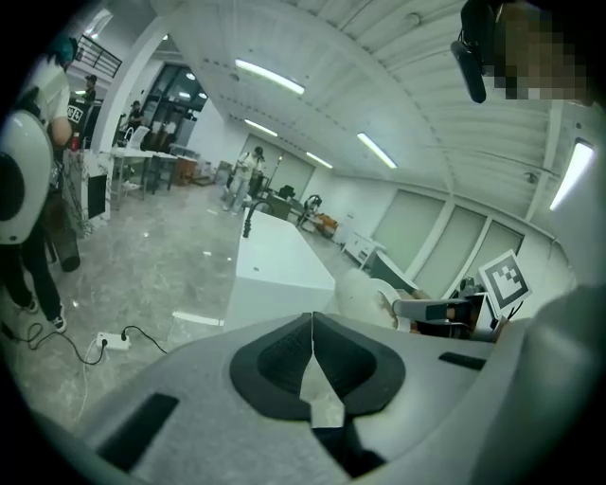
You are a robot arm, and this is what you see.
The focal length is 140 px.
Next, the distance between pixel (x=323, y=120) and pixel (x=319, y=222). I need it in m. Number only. 3.18
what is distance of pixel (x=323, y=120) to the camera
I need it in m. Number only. 2.83
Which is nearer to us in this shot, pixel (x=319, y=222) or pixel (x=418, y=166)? pixel (x=418, y=166)
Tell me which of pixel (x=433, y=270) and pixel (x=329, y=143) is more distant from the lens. pixel (x=329, y=143)
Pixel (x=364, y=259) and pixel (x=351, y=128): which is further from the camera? pixel (x=364, y=259)
